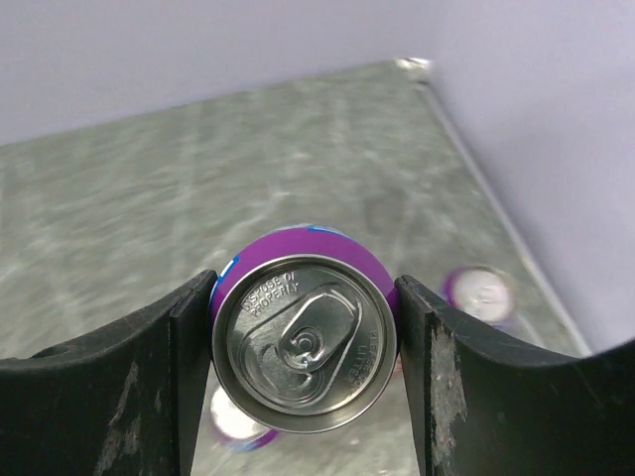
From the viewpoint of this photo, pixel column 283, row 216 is 19 inches away.
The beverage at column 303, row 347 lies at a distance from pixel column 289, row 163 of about 17 inches.
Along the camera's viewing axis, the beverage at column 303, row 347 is 5 inches out.
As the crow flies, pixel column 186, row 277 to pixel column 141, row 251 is 3 inches.
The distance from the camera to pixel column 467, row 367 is 3 inches.
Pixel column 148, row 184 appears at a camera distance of 20 inches.
